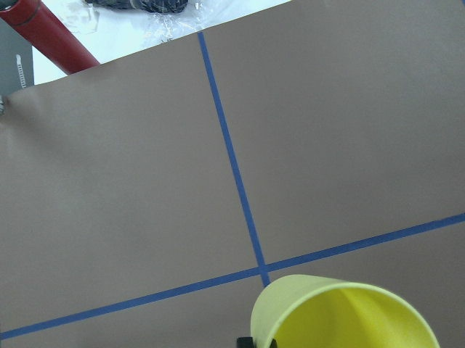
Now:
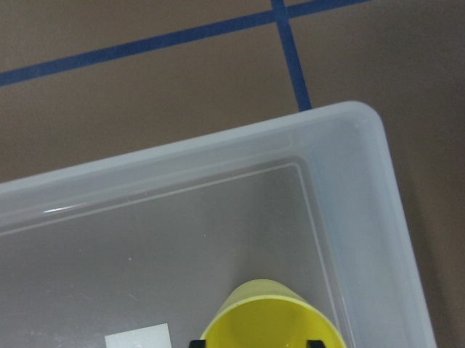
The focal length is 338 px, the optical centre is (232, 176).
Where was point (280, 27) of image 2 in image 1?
[262, 277]
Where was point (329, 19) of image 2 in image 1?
[291, 272]
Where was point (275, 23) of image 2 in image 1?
[259, 275]
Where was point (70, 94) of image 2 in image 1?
[146, 317]
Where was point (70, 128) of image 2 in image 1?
[145, 337]
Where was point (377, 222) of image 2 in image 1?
out of view
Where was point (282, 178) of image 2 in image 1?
out of view
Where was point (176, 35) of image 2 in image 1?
[203, 282]
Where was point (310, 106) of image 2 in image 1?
hidden
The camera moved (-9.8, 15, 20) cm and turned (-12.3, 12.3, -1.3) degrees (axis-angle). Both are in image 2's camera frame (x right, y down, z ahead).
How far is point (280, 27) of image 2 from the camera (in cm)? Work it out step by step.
Match in image 1: (262, 277)
Lens distortion: small
Corrected for the turn = (262, 277) rotated by (12.3, -12.3, 1.3) degrees = (188, 201)
Disparity in y = 201 - 27 = 174 px
Pixels from centre = 201 - 176 = 25 px
Depth = (focal length × move down - pixels from centre × move ahead) / disparity = (338 × 15 - 25 × 20) / 174 = (5070 - 500) / 174 = 4570 / 174 = 26.3 cm
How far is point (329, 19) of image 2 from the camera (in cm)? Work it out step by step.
Match in image 1: (291, 272)
Lens distortion: small
Corrected for the turn = (291, 272) rotated by (12.3, -12.3, 1.3) degrees = (216, 196)
Disparity in y = 196 - 19 = 177 px
Pixels from centre = 196 - 176 = 20 px
Depth = (focal length × move down - pixels from centre × move ahead) / disparity = (338 × 15 - 20 × 20) / 177 = (5070 - 400) / 177 = 4670 / 177 = 26.4 cm
